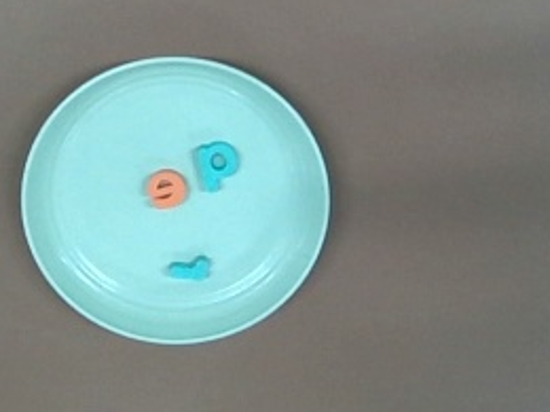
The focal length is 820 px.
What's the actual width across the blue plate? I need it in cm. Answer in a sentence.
From the image, the width of the blue plate is estimated at 19.8 centimetres.
